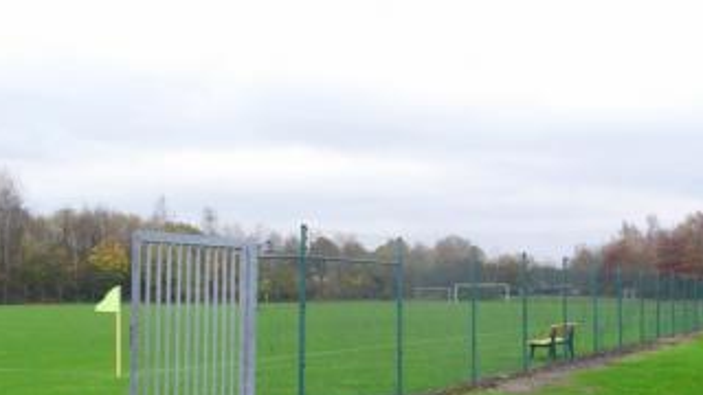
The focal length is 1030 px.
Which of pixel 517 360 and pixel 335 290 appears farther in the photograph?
pixel 517 360

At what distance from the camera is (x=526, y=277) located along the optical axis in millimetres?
20643

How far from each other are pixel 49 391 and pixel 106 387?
3.11ft

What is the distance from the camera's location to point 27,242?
194ft

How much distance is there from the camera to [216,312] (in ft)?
36.1

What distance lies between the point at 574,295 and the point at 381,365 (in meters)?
7.59

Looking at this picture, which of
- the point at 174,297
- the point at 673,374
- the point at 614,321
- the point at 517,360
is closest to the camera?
the point at 174,297

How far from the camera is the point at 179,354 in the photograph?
10.5 metres

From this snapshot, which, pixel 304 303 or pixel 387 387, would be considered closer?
pixel 304 303

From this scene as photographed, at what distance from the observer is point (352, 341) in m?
22.6

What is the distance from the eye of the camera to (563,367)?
20.3 metres

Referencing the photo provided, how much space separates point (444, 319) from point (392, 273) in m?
5.71

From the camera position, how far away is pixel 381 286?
16527 mm

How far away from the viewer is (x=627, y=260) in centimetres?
7777

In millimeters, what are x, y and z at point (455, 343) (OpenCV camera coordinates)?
(2468, 3458, 24218)

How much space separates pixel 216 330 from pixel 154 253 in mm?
1255

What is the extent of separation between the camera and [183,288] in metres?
10.5

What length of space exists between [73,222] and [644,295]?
46100 millimetres

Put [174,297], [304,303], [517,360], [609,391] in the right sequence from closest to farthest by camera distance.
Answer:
[174,297] → [304,303] → [609,391] → [517,360]

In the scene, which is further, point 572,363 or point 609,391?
point 572,363

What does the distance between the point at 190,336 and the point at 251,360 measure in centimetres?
104

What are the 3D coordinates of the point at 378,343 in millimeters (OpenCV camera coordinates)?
(639, 3377, 23777)

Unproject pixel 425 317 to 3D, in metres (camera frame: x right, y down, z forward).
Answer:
(1.42, 2.32, 19.84)
